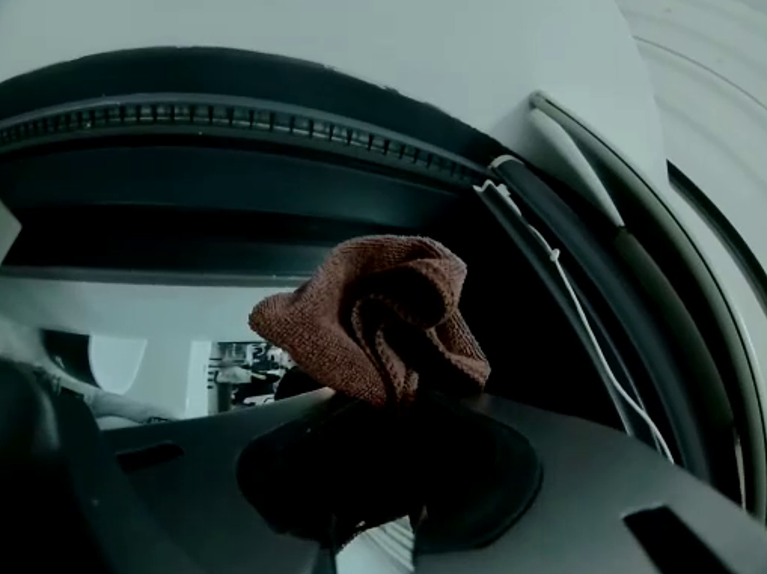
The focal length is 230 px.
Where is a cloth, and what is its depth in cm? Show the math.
Pixel: (374, 321)
Opposite edges: (353, 239), (378, 406)
Size in the image = √((378 − 353)² + (406 − 239)²) = 169 px
Real size ≈ 7.2 cm
Distance from the camera = focal length × real size ÷ size in the image = 230 × 7.2 ÷ 169 = 9.8 cm
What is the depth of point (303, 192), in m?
0.18
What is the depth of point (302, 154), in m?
0.16
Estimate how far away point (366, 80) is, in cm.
15.7
